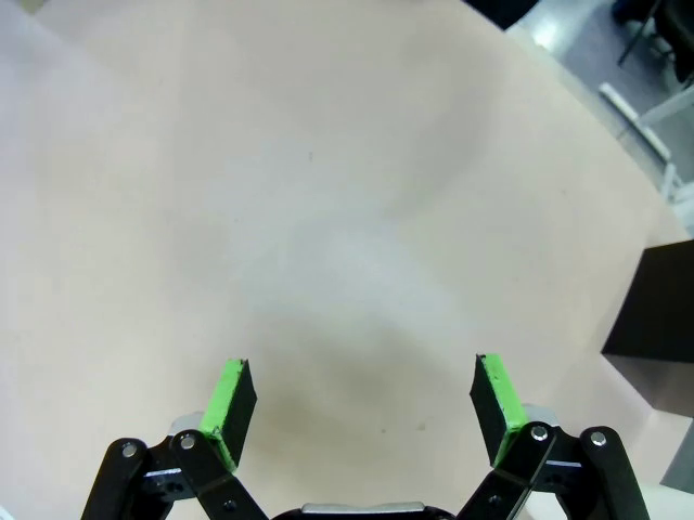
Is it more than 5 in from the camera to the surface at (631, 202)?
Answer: Yep
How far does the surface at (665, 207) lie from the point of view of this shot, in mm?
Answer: Roughly 304 mm.
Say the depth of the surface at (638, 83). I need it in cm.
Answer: Its depth is about 123.8 cm.
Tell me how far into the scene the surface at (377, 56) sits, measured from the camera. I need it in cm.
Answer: It's 27.0 cm away.
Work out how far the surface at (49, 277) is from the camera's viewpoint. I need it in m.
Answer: The depth is 0.223 m.
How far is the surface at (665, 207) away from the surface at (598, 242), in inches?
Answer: They're about 4.8 in apart.
